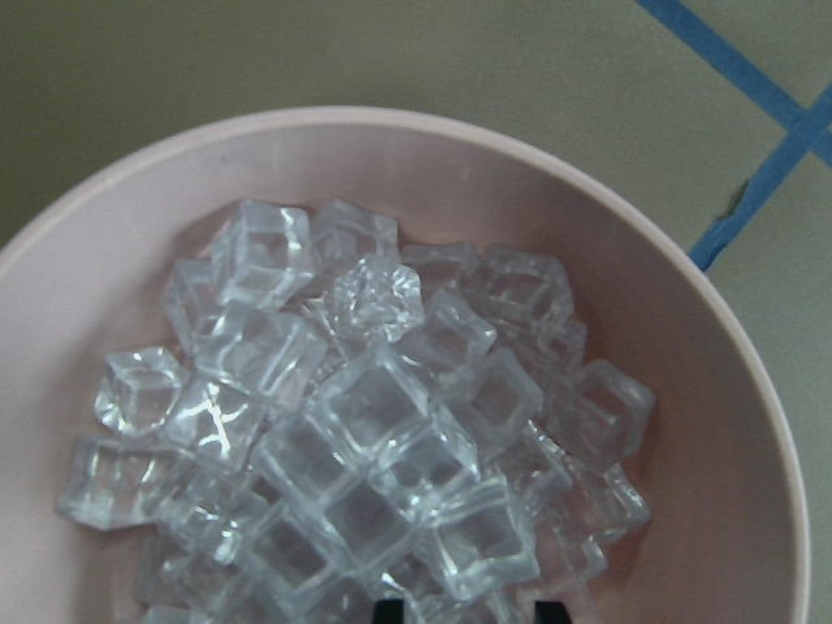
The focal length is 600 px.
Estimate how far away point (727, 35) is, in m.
0.220
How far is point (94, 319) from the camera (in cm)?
16.3
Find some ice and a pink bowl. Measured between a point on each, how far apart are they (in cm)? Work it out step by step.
Ice: pixel (143, 380), depth ≈ 17.1 cm
Pink bowl: pixel (720, 555), depth ≈ 15.4 cm
Difference across the image ≈ 16.2 cm
Depth difference = 17.1 - 15.4 = 1.7 cm
Distance = √(difference across the image² + depth difference²) = √(16.2² + 1.7²) = 16.3 cm
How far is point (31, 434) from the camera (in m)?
0.162
